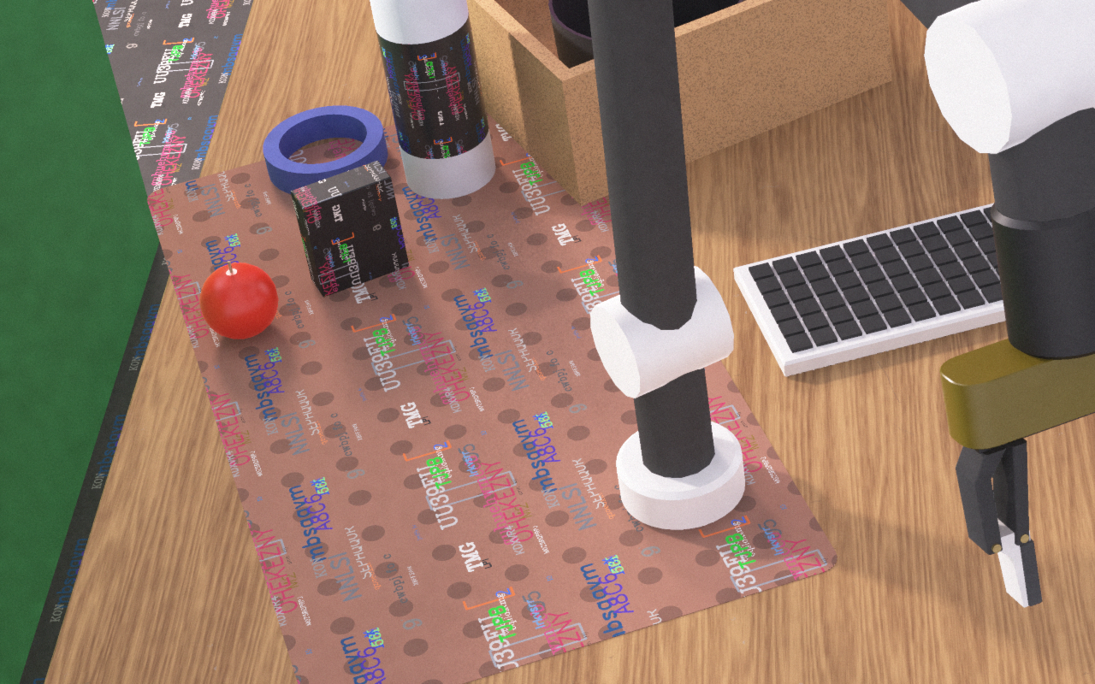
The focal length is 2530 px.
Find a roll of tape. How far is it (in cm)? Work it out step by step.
Location: (317, 130)
Edge pixels: (265, 161), (383, 127)
Size in pixels = √((383 - 265)² + (161 - 127)²) = 123 px
Physical size ≈ 10.4 cm
Depth = focal length · physical size / size in pixels = 2530 · 10.4 / 123 = 213.9 cm
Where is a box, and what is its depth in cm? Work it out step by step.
Location: (350, 228)
Edge pixels: (332, 176), (369, 280)
Size in pixels = √((369 - 332)² + (280 - 176)²) = 110 px
Physical size ≈ 9.2 cm
Depth = focal length · physical size / size in pixels = 2530 · 9.2 / 110 = 211.6 cm
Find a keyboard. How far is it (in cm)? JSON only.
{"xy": [877, 291], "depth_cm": 189.5}
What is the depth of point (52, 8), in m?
2.835
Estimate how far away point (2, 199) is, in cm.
263.2
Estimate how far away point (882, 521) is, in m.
1.719
